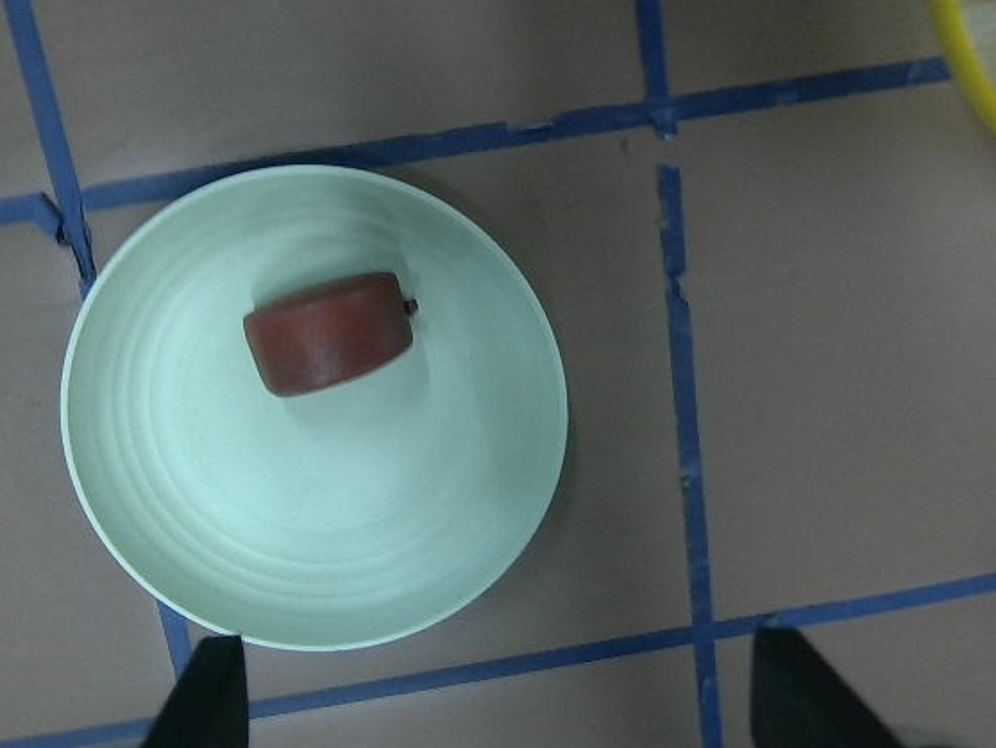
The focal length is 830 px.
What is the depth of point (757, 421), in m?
0.367
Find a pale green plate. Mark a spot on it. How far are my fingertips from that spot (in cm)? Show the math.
Where the fingertips would meet: at (492, 654), depth: about 16.0 cm
Pale green plate: at (342, 516), depth: about 36.2 cm
Forward = object depth - fingertip depth = 36.2 - 16.0 = 20.2 cm
Right of the fingertips: about -5.1 cm
Down from the fingertips: about 1.3 cm
Total distance = sqrt(forward^2 + right^2 + down^2) = sqrt(20.2^2 + (-5.1)^2 + 1.3^2) = 20.9 cm
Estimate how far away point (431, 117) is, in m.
0.326
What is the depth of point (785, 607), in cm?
39.1
